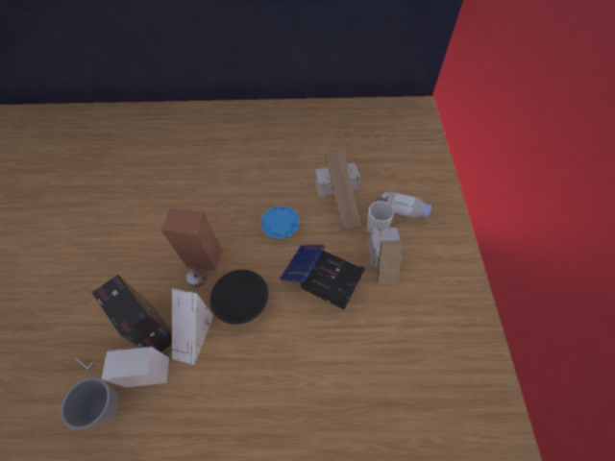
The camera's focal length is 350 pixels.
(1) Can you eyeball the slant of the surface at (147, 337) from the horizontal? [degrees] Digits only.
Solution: 90
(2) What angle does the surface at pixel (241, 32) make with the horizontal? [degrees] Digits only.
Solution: 90
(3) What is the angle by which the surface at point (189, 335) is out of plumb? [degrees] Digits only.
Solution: 39
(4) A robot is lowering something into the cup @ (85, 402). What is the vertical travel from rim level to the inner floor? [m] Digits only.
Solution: 0.057
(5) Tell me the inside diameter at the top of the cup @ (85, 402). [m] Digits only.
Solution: 0.072
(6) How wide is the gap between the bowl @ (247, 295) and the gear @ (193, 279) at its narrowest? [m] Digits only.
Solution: 0.039
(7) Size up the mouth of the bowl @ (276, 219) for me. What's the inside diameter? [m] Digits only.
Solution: 0.086
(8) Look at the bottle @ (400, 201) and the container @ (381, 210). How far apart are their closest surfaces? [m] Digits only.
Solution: 0.016
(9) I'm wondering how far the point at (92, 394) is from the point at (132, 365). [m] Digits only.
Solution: 0.130
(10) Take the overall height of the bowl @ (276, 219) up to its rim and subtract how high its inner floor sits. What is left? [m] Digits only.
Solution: 0.019
